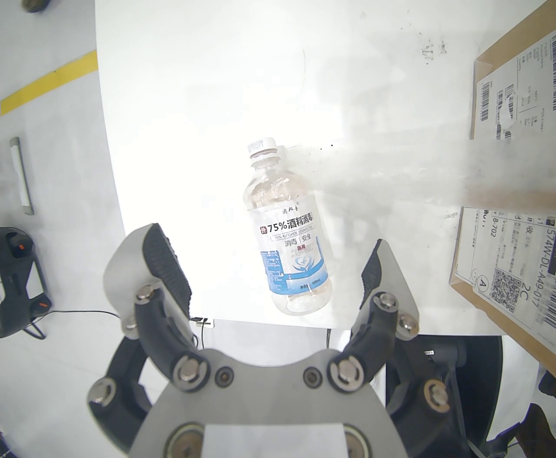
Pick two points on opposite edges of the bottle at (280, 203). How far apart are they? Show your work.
Physical size ≈ 17.6 cm
Endpoints: (262, 139), (312, 311)
Apparent size = sqrt((312 - 262)^2 + (311 - 139)^2) = 179 px
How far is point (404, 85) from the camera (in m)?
0.198
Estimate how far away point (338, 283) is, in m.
0.257
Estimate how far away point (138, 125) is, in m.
0.267
